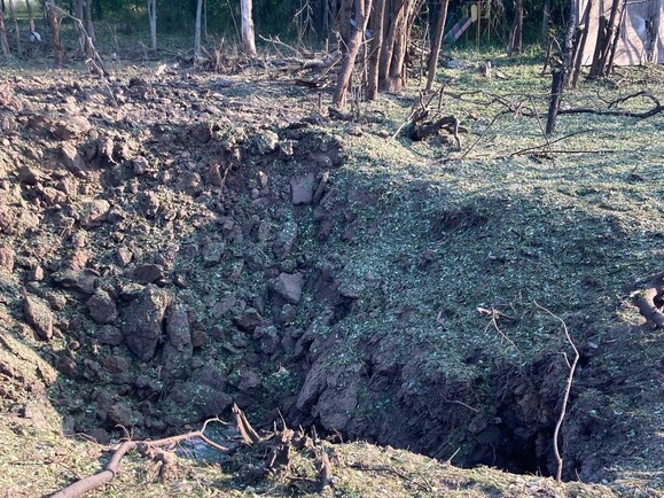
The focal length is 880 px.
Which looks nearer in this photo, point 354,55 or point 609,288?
point 609,288

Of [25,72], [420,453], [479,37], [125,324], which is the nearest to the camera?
[420,453]

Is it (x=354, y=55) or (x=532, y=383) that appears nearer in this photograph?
(x=532, y=383)

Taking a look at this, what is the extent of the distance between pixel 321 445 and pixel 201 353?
243 cm

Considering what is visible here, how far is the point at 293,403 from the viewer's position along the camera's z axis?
619 centimetres

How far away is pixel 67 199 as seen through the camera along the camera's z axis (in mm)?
7342

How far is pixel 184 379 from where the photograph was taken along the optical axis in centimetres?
647

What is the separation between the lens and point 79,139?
7.73 m

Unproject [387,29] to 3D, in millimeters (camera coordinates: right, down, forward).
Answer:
(689, -2751, 10965)

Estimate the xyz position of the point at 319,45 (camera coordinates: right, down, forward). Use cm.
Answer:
(-21, -344, 1477)

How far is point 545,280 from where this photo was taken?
605 cm

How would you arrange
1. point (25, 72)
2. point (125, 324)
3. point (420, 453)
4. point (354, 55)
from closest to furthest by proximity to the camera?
point (420, 453) → point (125, 324) → point (354, 55) → point (25, 72)

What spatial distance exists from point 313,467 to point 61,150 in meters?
4.44

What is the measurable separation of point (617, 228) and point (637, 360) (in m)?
1.51

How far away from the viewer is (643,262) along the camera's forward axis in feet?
19.4

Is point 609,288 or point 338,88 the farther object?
point 338,88

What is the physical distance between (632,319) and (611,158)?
3.34m

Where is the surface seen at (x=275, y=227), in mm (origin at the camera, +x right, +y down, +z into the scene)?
(-497, -187, 7732)

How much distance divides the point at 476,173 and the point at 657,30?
8.53 m

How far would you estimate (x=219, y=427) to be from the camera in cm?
623

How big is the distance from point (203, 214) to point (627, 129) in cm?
504

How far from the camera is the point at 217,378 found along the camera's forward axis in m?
6.45

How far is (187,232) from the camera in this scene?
24.6 ft
